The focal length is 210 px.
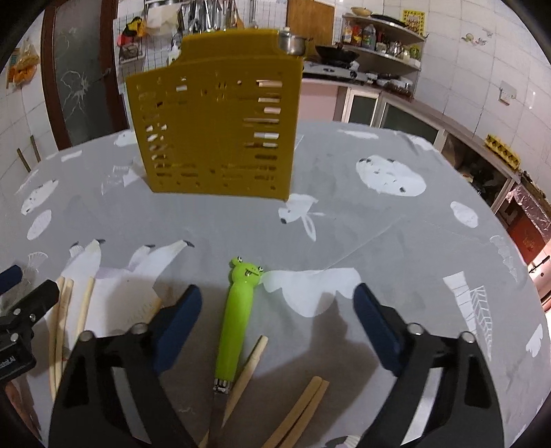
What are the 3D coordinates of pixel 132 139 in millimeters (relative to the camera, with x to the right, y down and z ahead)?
(-265, -161, 302)

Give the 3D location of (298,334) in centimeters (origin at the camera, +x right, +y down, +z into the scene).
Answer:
(1.3, 6.6, 11.8)

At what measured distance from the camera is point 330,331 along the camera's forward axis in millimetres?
119

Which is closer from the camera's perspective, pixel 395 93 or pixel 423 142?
pixel 423 142

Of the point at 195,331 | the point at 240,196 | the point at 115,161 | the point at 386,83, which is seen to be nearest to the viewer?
the point at 195,331

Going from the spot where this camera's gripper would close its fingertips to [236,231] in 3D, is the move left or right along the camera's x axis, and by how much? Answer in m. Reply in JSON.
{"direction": "left", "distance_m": 0.034}

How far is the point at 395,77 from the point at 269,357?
7.122ft

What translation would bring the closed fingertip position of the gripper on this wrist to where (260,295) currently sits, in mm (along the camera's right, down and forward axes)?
(-12, 9, 5)

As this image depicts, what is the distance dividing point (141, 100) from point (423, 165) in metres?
0.400

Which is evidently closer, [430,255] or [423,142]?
[430,255]

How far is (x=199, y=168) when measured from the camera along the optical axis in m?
0.184

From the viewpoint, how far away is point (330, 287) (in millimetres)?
141

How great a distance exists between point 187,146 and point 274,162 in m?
0.081

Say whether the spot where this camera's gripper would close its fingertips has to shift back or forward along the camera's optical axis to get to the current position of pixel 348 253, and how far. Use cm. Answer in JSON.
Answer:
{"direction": "forward", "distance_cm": 3.3}

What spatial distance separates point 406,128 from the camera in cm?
110.8

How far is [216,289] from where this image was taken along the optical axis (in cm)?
13.5

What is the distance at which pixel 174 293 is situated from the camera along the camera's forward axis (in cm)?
12.9

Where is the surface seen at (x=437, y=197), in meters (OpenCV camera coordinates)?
(0.222, -0.040, 0.229)

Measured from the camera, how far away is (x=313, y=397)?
0.088m

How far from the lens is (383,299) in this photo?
5.27 inches

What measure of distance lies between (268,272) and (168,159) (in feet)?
0.458

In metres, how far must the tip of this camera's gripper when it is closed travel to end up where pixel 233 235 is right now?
0.060

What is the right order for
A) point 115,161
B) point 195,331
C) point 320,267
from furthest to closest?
point 115,161
point 320,267
point 195,331

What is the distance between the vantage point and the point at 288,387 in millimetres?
94

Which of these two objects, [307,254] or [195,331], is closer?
[195,331]

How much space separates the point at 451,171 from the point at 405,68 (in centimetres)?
182.2

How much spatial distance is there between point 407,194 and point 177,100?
0.868 ft
